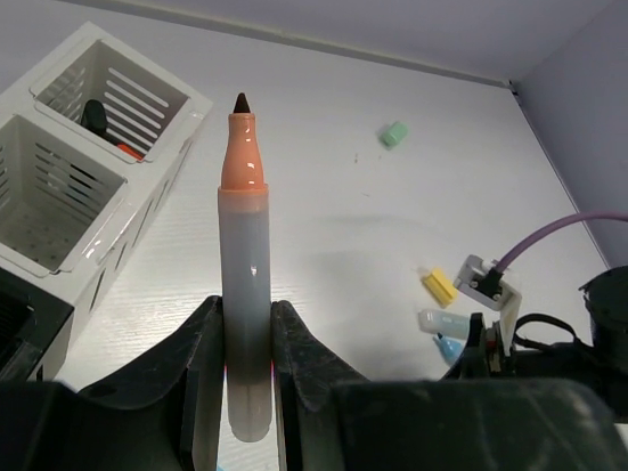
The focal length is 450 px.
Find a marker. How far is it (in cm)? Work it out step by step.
Location: (244, 189)
Edges: (221, 269), (270, 266)
Size in pixels = √((270 − 221)² + (269 − 266)²) = 49 px
Actual size ≈ 1.4 cm
Depth = focal length × actual size / size in pixels = 450 × 1.4 / 49 = 12.9 cm
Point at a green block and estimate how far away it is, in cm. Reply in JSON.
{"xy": [396, 131], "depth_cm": 60.6}
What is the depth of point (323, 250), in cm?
48.5
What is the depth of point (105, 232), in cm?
25.4
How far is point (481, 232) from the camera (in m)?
0.618
